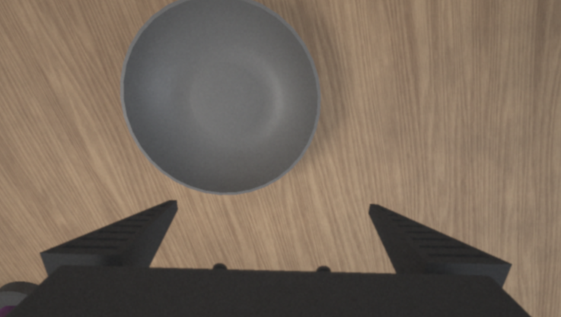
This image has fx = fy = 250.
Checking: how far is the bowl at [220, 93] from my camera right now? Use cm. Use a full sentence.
The estimated depth of the bowl at [220, 93] from the camera is 27.0 centimeters.
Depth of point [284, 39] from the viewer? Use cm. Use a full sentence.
From the lens, point [284, 39] is about 23.3 centimeters away.
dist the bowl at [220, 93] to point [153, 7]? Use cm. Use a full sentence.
A string stretched from the bowl at [220, 93] to point [153, 7] would measure 10.3 centimeters.
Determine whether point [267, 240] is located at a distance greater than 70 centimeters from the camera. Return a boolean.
false
